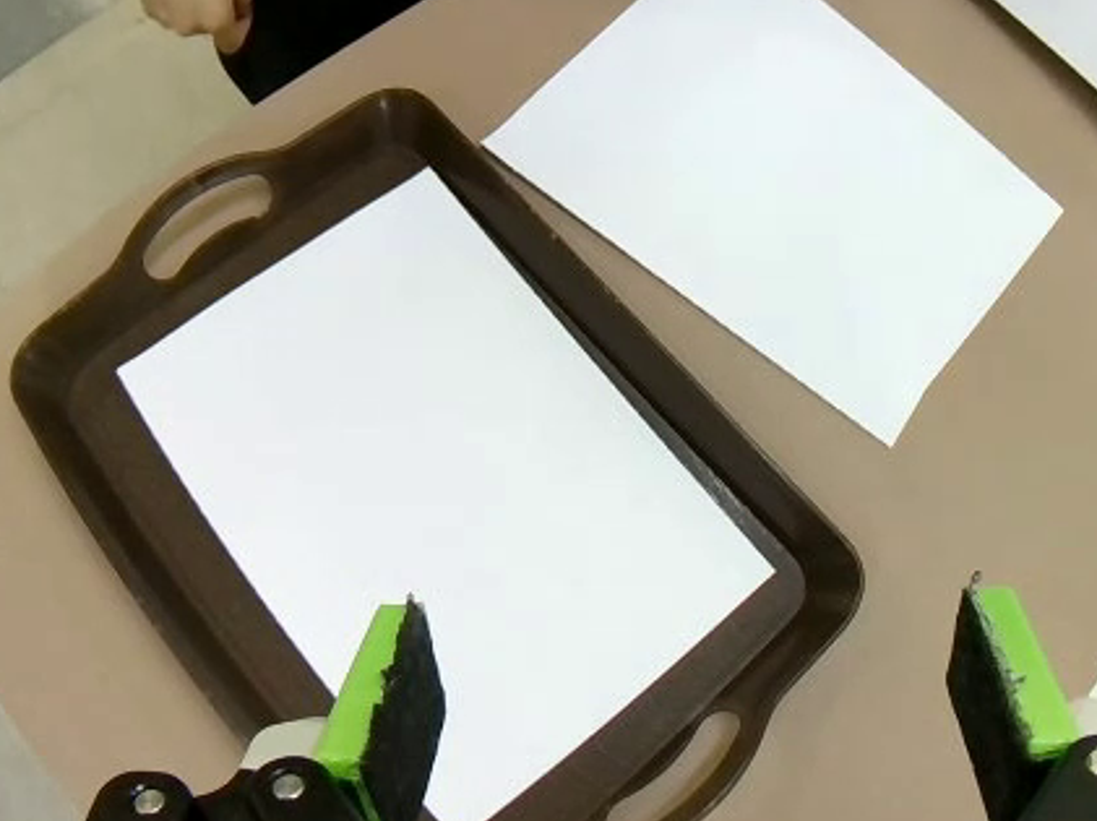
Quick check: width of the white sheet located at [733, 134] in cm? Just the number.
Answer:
30.2
